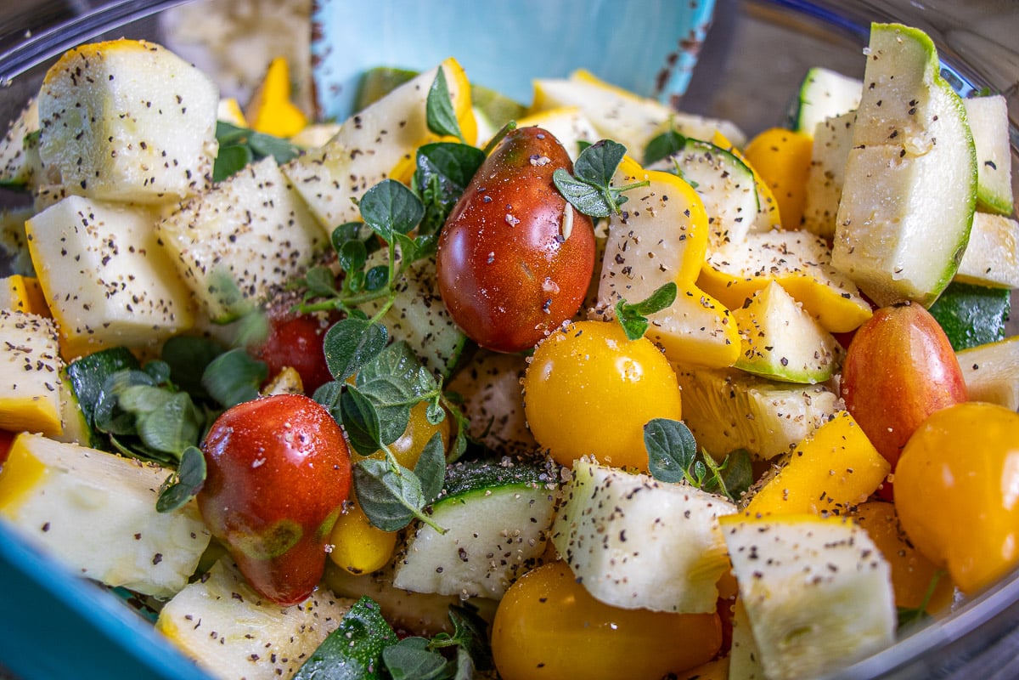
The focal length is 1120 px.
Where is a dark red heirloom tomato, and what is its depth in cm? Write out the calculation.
Location: (515, 246)
Opposite edges: (501, 349), (532, 127)
Span in pixels = sqrt((532 - 501)^2 + (349 - 127)^2) = 224 px
Physical span ≈ 3.9 cm
Depth = focal length * physical span / span in pixels = 1120 * 3.9 / 224 = 19.5 cm
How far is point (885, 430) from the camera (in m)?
0.190
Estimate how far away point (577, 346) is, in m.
0.192
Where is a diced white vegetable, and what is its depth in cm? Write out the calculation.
Location: (642, 540)
Opposite edges: (565, 502), (719, 576)
Span in pixels = sqrt((719 - 565)^2 + (576 - 502)^2) = 171 px
Physical span ≈ 2.6 cm
Depth = focal length * physical span / span in pixels = 1120 * 2.6 / 171 = 17.0 cm
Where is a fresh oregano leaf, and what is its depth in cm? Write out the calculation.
Location: (595, 179)
Opposite edges: (577, 209), (616, 142)
Span in pixels = sqrt((616 - 577)^2 + (209 - 142)^2) = 78 px
Physical span ≈ 1.4 cm
Depth = focal length * physical span / span in pixels = 1120 * 1.4 / 78 = 20.1 cm
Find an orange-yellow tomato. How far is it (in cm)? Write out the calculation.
Location: (597, 393)
Opposite edges: (524, 390), (678, 397)
Span in pixels = sqrt((678 - 524)^2 + (397 - 390)^2) = 154 px
Physical span ≈ 2.6 cm
Depth = focal length * physical span / span in pixels = 1120 * 2.6 / 154 = 18.9 cm
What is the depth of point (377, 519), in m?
0.187
